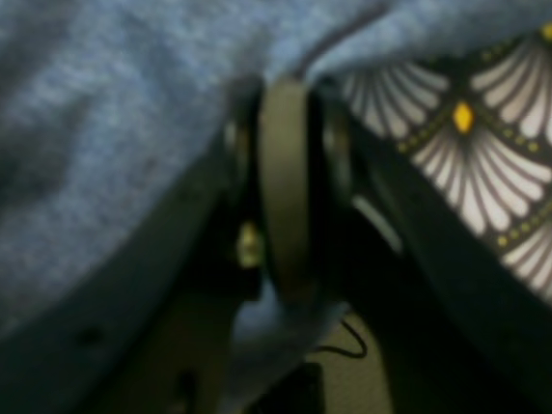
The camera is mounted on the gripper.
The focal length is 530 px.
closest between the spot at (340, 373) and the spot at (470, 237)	The spot at (470, 237).
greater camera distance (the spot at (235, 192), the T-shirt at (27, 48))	The T-shirt at (27, 48).
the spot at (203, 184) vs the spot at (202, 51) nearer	The spot at (203, 184).
